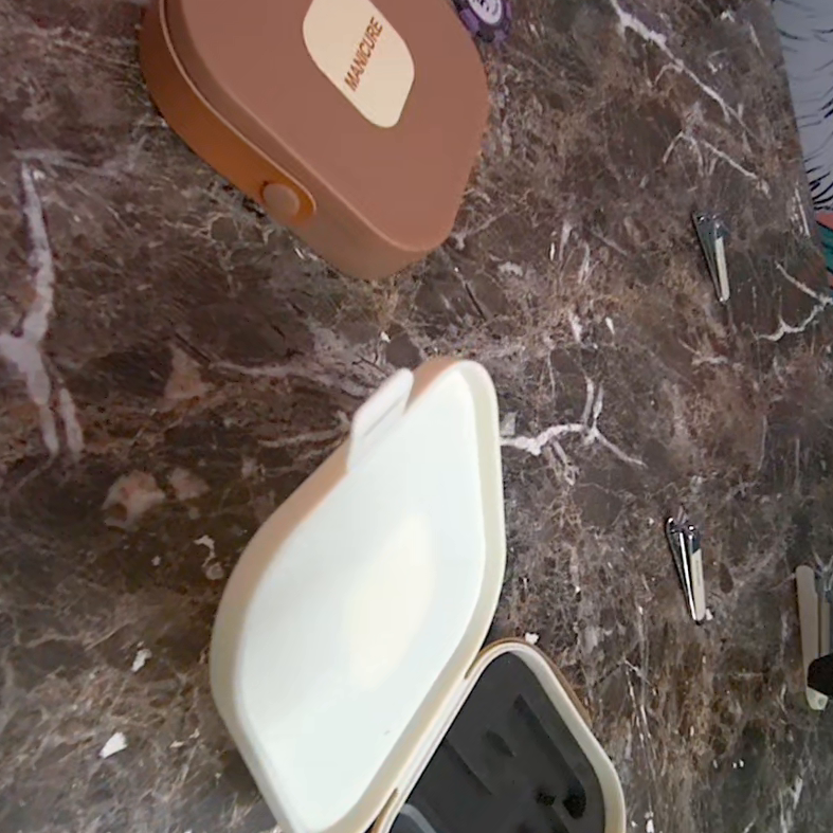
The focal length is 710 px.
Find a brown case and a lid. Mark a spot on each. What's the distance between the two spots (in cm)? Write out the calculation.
Brown case: at (310, 65), depth ≈ 21.8 cm
Lid: at (360, 598), depth ≈ 17.0 cm
Offset across the image ≈ 14.8 cm
Depth offset = 21.8 - 17.0 = 4.8 cm
Total distance = √(offset across the image² + depth offset²) = √(14.8² + 4.8²) = 15.6 cm
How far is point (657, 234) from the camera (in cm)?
41.5
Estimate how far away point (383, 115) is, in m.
0.24
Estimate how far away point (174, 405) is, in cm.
20.2
